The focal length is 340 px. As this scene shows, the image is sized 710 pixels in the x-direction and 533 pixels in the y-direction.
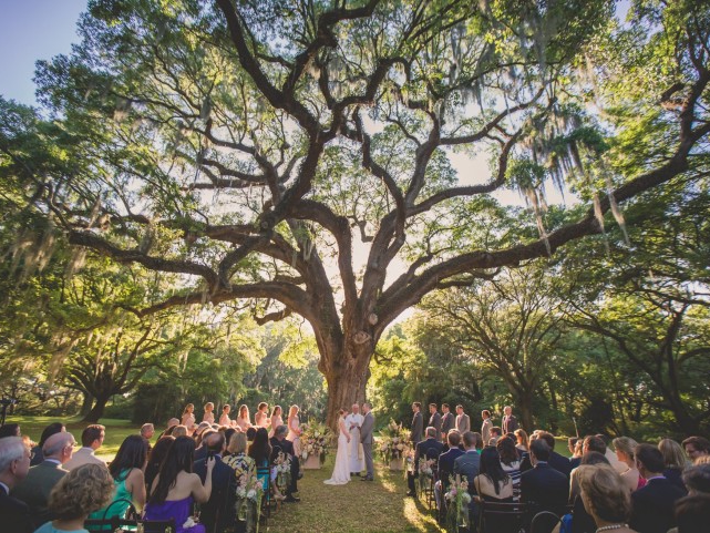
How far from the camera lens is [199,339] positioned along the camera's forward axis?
18956mm

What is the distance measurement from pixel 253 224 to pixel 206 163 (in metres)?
2.63

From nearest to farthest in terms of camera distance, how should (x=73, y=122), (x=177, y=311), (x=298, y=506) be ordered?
1. (x=298, y=506)
2. (x=73, y=122)
3. (x=177, y=311)

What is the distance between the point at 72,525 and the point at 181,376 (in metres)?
24.9

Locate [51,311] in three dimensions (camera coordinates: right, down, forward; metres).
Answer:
(-9.95, 1.49, 11.13)

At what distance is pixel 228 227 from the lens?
425 inches

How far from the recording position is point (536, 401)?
2327cm

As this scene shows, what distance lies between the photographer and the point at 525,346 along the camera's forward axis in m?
19.1

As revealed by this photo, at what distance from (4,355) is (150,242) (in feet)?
52.8

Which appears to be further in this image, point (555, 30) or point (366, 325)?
point (366, 325)

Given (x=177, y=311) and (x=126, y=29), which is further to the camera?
(x=177, y=311)

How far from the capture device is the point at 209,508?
13.9 feet

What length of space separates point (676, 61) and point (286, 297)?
1247cm

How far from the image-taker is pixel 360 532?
5120mm

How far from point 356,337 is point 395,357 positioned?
24.7ft

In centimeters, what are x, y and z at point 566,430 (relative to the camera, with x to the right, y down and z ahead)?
(1451, 1125, 2340)

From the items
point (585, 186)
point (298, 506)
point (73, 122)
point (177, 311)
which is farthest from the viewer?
point (177, 311)

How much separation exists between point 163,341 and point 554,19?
2097 cm

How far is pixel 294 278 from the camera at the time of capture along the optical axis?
46.8 ft

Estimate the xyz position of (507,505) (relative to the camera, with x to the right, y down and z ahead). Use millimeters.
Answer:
(1682, 2633, 3751)

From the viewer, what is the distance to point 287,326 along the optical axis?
17.9 m

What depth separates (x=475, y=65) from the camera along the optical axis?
31.2ft

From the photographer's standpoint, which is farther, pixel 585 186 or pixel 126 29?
pixel 585 186
